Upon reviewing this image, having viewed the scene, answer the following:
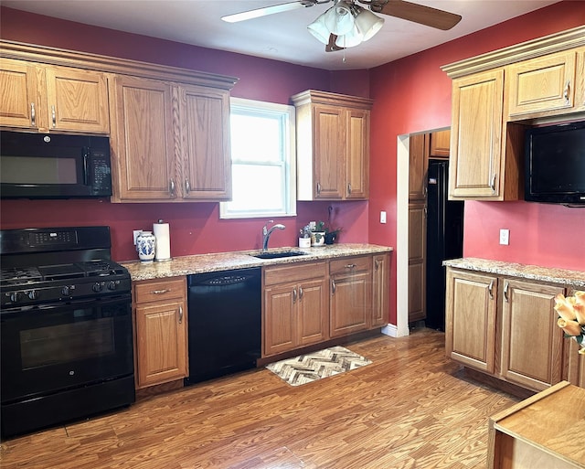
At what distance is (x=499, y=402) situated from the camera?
2.92 m

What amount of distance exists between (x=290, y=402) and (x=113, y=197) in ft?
6.37

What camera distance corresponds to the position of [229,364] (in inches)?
131

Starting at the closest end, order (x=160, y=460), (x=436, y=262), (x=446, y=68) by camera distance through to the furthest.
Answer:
(x=160, y=460) → (x=446, y=68) → (x=436, y=262)

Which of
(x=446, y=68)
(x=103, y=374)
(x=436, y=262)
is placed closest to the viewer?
(x=103, y=374)

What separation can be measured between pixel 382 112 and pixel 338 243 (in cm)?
144

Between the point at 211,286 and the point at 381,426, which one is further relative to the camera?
the point at 211,286

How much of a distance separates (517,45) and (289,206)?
237cm

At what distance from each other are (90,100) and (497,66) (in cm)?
288

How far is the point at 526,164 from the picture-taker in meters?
2.99

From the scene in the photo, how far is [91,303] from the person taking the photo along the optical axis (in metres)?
2.65

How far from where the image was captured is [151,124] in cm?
314

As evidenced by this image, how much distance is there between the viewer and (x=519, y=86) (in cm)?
288

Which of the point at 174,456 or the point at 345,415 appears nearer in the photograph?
the point at 174,456

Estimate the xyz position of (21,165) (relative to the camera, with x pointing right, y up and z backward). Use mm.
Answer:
(-1738, 440, -2680)

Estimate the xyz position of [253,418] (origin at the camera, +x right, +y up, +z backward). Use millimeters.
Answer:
(-255, -1206, -2744)

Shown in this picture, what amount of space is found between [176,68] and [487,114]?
2.36 meters

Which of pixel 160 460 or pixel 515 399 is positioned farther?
pixel 515 399

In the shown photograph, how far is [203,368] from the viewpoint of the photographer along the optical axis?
3.21m

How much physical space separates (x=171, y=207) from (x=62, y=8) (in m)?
1.59

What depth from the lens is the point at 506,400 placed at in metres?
2.95

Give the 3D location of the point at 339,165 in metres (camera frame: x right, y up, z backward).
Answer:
(0.48, 0.69, -4.23)

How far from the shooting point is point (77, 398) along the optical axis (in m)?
2.64
